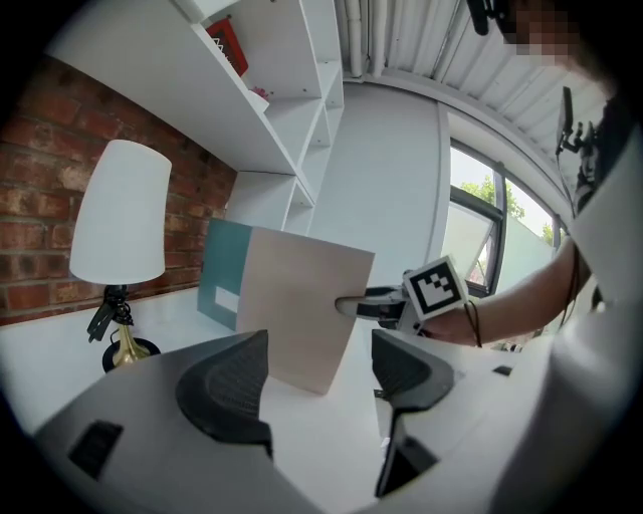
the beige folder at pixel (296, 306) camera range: 27.3cm
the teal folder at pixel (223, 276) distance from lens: 39.9cm
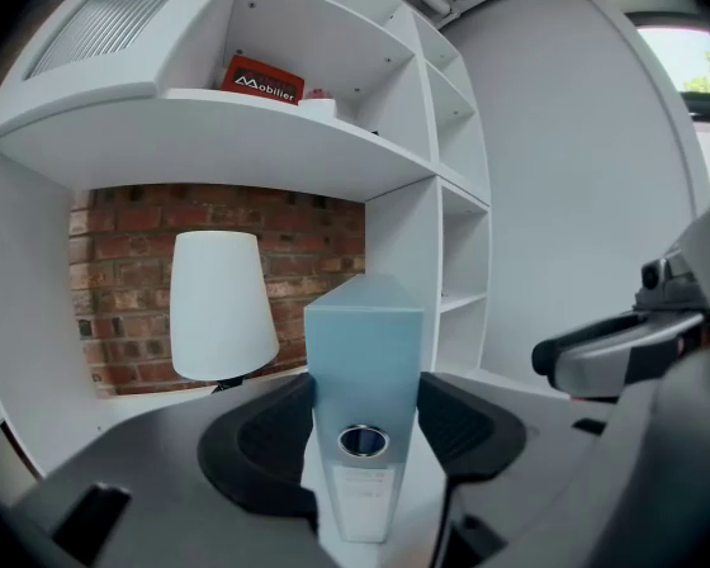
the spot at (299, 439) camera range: 7.5cm
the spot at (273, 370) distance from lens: 48.4cm
